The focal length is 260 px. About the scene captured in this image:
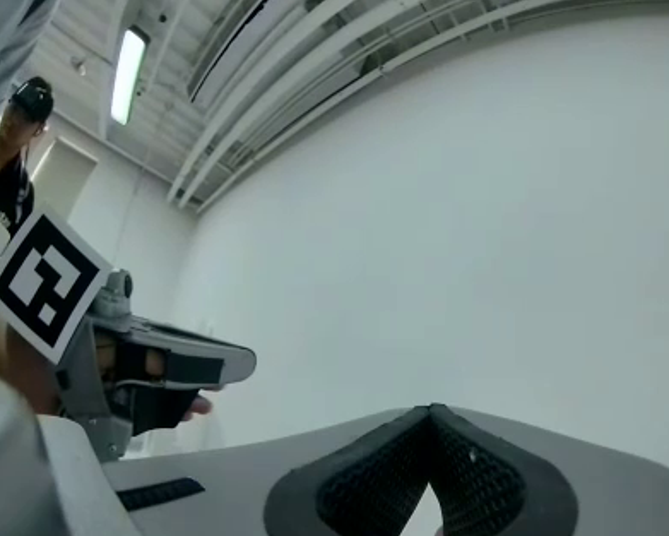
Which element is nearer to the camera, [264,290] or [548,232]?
[548,232]

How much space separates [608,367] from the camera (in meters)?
0.232

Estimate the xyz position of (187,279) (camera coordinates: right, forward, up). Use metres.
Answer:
(-1.397, 2.481, -0.099)

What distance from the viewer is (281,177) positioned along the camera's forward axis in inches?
63.59

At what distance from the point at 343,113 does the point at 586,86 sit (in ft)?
4.068

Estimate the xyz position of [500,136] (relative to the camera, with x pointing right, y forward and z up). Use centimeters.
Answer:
(42.8, 57.1, 38.0)

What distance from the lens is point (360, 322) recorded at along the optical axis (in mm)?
684

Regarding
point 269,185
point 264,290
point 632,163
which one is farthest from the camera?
point 269,185

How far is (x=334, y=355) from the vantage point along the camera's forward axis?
71.2 cm

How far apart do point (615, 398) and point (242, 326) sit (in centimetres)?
131.8

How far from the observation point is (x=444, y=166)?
679 millimetres

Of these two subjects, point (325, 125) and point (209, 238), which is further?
point (209, 238)

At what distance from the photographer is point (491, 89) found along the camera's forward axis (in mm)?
670

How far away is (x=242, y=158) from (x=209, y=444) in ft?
6.835

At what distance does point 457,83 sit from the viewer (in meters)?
0.822

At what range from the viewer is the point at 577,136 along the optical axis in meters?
0.396

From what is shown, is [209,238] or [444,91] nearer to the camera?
[444,91]

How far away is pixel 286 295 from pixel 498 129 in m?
0.917

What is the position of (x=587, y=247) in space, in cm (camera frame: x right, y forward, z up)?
(44.6, 31.9, 4.6)

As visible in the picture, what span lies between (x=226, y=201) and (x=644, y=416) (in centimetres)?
281.5

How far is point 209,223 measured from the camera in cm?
262.1

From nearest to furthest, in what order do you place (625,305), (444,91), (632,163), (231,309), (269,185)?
(625,305) → (632,163) → (444,91) → (231,309) → (269,185)

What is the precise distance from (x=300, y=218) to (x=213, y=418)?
1014 mm
